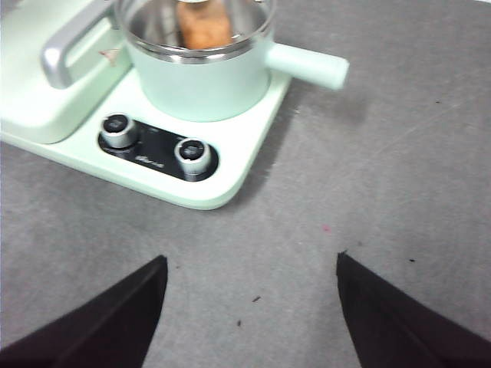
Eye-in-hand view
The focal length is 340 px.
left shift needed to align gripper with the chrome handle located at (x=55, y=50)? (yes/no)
Yes
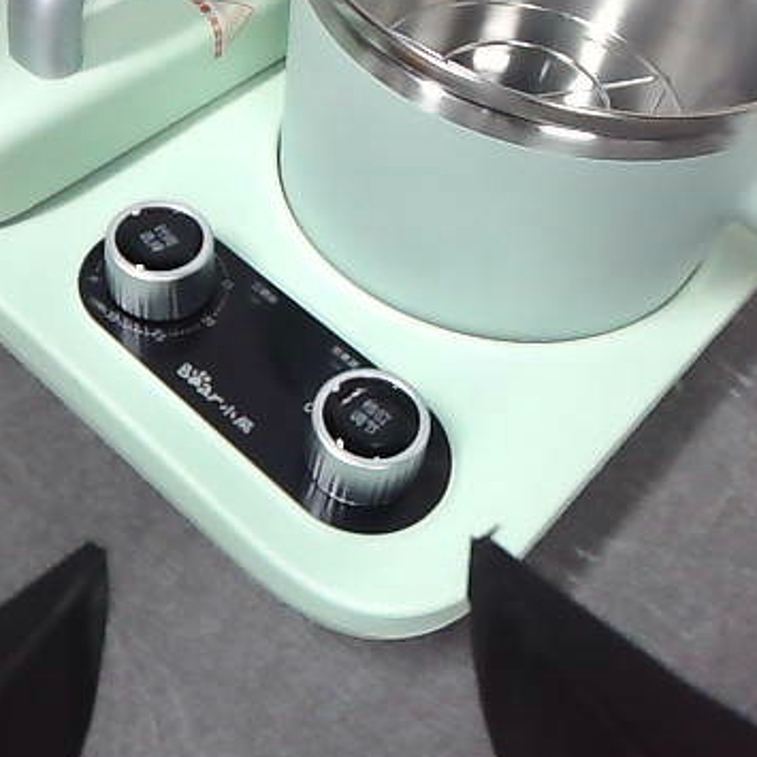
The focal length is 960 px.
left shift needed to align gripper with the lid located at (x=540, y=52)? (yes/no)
No
